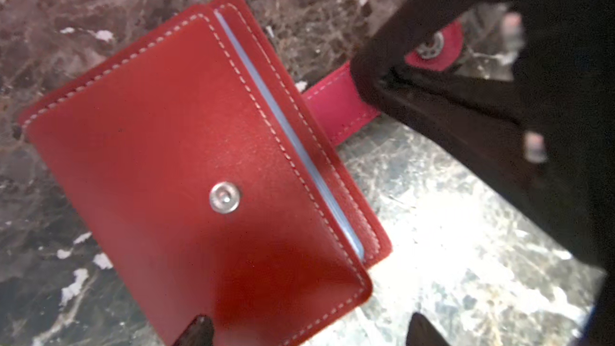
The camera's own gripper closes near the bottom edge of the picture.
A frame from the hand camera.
What left/right and up/down correction puts the red cover located at column 165, row 124 dead ahead of the jaws? I need it in m. Round it.
left by 0.04 m and up by 0.05 m
tcp to the red cover located at column 165, row 124 along the approach axis, how far
I need it in m. Round it.
0.03 m
